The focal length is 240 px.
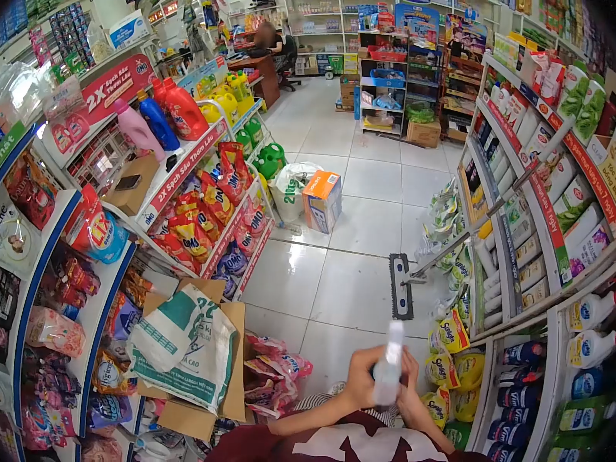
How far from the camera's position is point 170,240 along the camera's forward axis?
2.743 ft

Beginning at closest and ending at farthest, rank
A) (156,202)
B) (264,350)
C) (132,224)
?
1. (132,224)
2. (156,202)
3. (264,350)

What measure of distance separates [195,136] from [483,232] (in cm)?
149.2

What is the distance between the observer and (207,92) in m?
1.255

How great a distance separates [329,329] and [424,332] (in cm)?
57.9

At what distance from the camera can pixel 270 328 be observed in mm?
1410

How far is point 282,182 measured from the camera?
169.6cm

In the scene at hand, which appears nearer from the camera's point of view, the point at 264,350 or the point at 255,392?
the point at 255,392

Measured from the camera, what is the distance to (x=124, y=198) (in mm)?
738

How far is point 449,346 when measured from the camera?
97.7cm

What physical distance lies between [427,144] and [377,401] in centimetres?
245.4

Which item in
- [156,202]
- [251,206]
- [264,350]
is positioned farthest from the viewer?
[251,206]

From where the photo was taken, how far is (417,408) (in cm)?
32.0

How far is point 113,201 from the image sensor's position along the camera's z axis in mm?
766

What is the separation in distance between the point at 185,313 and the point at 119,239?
0.394 metres

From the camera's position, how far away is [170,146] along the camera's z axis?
3.093 ft

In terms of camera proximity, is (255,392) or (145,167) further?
(255,392)

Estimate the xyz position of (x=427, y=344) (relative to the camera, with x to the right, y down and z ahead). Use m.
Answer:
(0.709, 0.663, 1.157)

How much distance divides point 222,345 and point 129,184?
72.2 cm

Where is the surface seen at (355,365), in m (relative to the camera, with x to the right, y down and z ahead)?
(0.060, 0.167, 0.258)

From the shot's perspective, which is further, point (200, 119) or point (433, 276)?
point (433, 276)

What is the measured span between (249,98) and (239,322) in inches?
54.63

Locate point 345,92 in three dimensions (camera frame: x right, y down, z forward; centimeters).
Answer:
(49.9, -177.5, 266.4)
